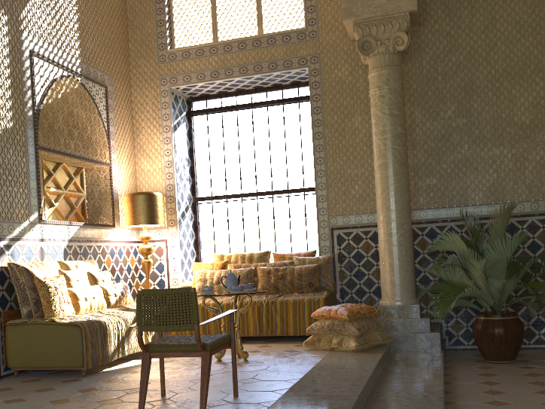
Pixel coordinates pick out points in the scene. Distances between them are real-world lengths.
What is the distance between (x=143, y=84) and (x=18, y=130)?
13.9ft

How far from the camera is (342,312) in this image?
9.94 m

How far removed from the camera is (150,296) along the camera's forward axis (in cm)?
639

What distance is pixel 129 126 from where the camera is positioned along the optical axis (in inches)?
531

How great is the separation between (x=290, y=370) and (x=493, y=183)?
5.55 m

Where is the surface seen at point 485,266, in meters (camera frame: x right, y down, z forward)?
(3.22, 0.95, 10.30)

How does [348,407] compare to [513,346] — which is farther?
[513,346]

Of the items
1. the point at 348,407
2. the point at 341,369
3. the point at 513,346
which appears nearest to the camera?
the point at 348,407

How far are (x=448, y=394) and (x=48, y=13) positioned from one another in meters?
8.40

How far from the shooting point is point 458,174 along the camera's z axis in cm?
1201

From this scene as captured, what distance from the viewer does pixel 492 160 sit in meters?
11.9

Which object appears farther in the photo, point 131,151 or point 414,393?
point 131,151

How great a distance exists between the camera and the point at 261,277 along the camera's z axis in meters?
12.0

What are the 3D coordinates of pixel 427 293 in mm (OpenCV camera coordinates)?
(2625, 1517, 11441)

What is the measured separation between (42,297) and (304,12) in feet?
24.7

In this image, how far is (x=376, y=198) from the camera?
11.6 meters

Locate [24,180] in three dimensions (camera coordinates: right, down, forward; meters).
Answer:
(-3.69, -0.36, 9.77)

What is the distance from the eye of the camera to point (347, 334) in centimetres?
993

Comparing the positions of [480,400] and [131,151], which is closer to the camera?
[480,400]

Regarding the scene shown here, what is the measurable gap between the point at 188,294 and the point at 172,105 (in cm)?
782

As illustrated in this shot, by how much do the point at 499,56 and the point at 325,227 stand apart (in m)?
4.19

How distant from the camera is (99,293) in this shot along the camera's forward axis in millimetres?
10125

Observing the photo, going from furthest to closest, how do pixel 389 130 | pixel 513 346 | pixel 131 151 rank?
pixel 131 151 > pixel 389 130 > pixel 513 346
